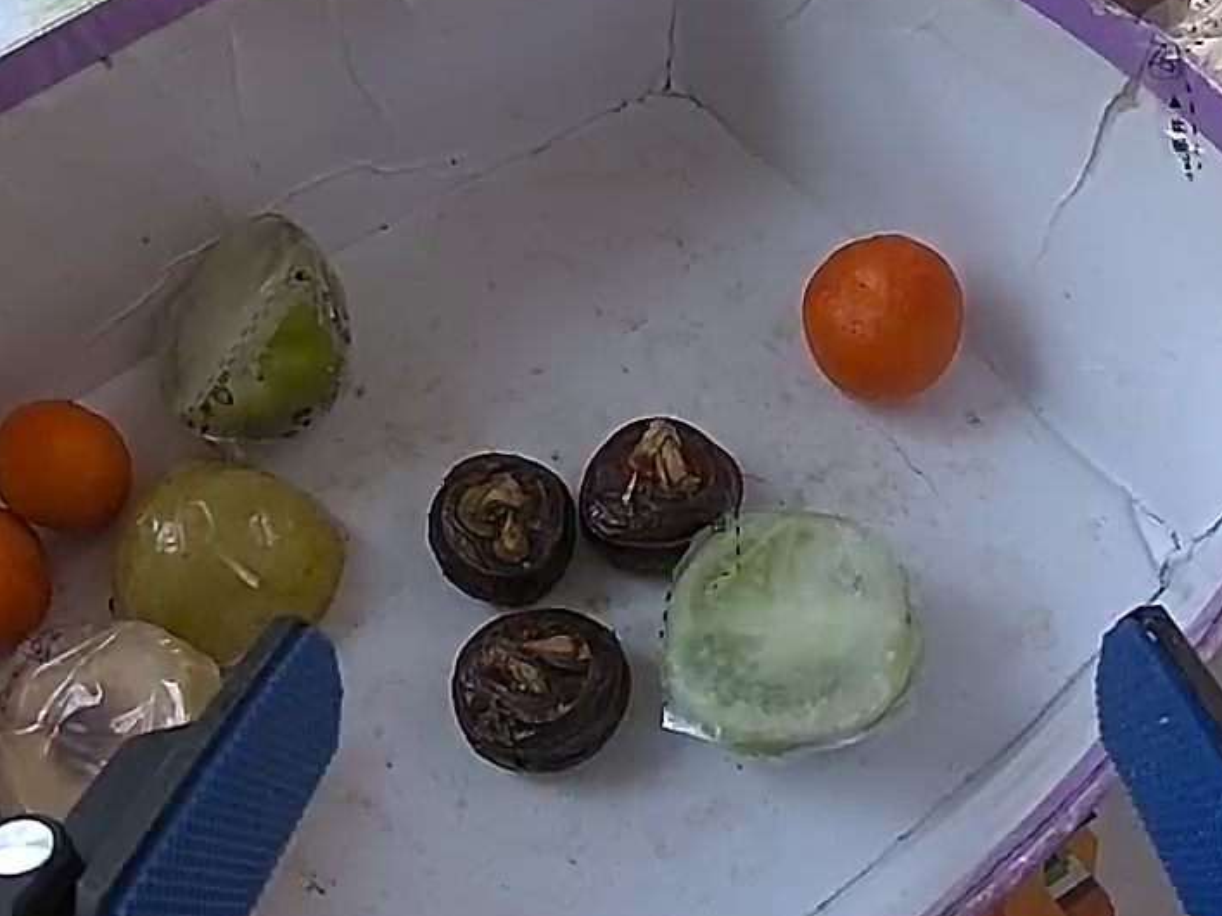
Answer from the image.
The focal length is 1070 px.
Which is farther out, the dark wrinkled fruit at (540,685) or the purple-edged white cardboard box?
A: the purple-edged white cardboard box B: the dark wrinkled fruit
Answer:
A: the purple-edged white cardboard box
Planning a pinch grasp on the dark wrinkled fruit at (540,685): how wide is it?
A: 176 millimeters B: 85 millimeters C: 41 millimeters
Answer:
C: 41 millimeters
